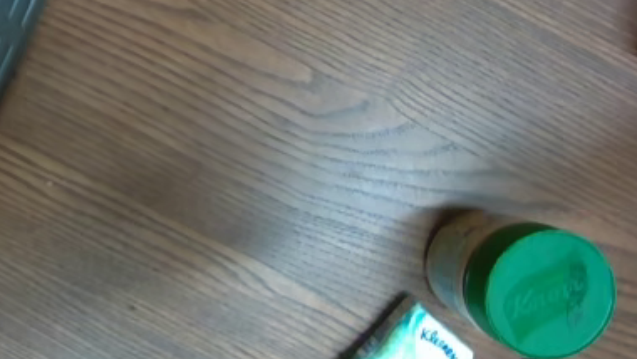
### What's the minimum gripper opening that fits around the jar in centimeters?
6.0

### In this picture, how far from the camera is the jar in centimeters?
26.3

